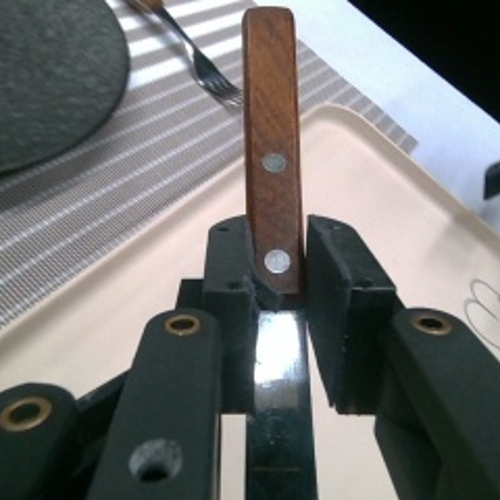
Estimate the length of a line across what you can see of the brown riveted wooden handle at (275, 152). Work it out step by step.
True span ≈ 1.2 cm
Edge pixels: (246, 154), (298, 152)
Apparent span = sqrt((298 - 246)^2 + (154 - 152)^2) = 52 px
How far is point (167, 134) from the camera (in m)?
0.27
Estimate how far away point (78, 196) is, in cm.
21.6
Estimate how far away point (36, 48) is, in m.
0.24
